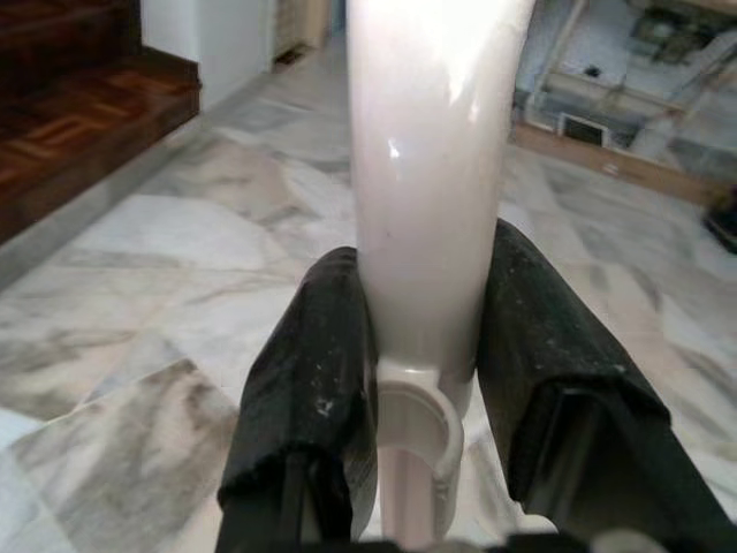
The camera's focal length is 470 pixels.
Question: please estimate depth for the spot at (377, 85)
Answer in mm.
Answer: approx. 62 mm

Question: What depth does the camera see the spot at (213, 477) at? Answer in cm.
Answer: approx. 80.9 cm

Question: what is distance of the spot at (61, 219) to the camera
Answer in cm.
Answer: approx. 108.7 cm

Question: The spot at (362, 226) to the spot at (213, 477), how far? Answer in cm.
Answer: approx. 86.6 cm

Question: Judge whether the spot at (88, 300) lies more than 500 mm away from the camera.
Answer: yep

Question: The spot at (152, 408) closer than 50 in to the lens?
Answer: yep

